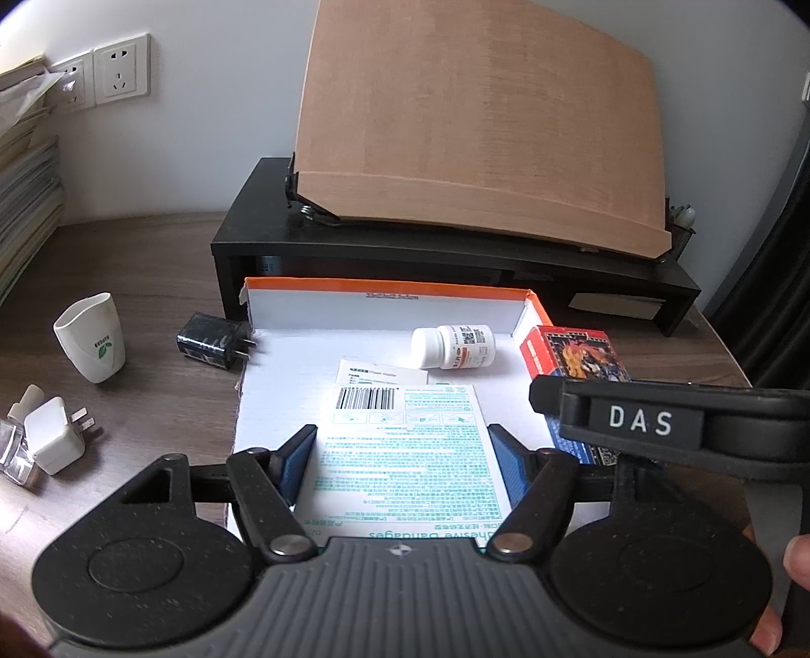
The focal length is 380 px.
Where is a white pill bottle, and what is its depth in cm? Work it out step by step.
Location: (453, 346)
Opposite edges: (411, 348), (495, 346)
Apparent size = sqrt((495 - 411)**2 + (348 - 346)**2) = 84 px
Actual size ~ 6.1 cm
Distance = focal length * actual size / apparent size = 380 * 6.1 / 84 = 27.6 cm
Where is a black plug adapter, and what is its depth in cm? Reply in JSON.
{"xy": [213, 341], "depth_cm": 24.3}
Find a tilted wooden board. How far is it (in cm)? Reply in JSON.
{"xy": [476, 126], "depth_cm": 27.5}
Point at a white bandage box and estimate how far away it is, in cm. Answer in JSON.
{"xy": [405, 456], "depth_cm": 12.7}
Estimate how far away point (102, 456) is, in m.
0.182
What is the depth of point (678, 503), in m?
0.062
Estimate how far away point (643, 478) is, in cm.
8.0
